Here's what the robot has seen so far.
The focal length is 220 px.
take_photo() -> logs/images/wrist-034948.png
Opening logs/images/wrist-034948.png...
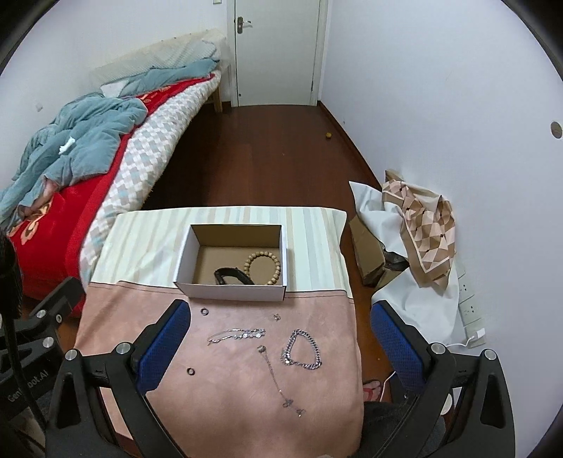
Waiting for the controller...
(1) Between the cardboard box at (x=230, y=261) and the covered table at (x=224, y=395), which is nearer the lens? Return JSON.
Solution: {"answer": "covered table"}
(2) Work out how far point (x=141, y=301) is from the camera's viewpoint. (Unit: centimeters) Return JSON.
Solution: {"answer_cm": 36}
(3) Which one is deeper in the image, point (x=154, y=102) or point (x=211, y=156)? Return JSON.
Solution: {"answer": "point (x=211, y=156)"}
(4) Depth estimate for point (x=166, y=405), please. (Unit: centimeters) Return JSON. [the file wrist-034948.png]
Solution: {"answer_cm": 25}
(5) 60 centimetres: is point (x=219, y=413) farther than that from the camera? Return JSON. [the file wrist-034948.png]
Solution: {"answer": false}
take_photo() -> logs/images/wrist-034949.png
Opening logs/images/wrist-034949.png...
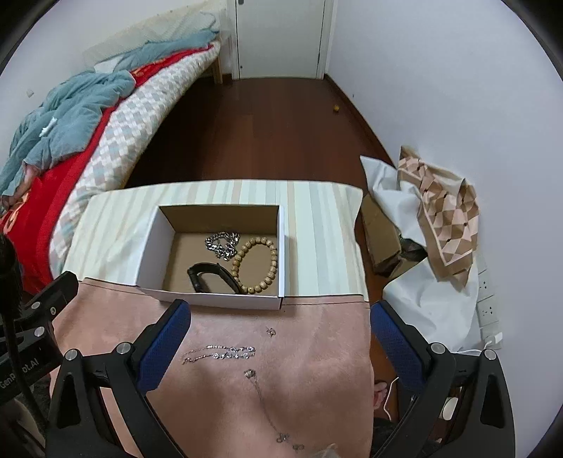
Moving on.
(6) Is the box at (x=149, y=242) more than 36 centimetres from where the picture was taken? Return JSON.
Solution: {"answer": false}
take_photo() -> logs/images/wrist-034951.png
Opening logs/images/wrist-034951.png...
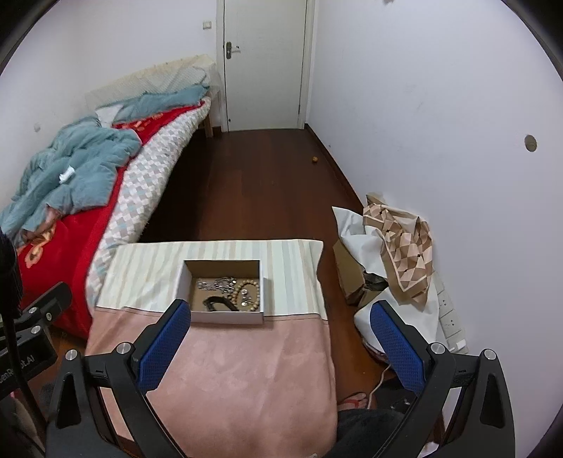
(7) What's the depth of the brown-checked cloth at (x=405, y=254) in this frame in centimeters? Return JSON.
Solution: {"answer_cm": 73}
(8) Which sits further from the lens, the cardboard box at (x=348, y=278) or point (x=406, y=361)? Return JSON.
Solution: {"answer": "cardboard box at (x=348, y=278)"}
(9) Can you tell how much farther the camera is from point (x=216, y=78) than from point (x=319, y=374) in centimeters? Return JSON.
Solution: {"answer_cm": 126}
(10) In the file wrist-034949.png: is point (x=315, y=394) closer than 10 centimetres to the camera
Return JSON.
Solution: {"answer": false}
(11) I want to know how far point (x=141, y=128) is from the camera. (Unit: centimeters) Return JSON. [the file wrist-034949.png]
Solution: {"answer_cm": 52}
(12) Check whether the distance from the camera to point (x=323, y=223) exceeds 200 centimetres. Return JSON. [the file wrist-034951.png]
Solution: {"answer": false}
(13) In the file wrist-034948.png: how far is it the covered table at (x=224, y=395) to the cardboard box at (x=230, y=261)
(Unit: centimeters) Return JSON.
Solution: {"answer_cm": 26}
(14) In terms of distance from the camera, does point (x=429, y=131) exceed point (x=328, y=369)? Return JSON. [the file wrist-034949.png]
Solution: {"answer": true}
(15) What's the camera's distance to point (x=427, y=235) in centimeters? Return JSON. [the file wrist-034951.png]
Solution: {"answer_cm": 71}
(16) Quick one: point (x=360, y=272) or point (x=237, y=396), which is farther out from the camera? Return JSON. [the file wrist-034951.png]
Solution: {"answer": "point (x=360, y=272)"}
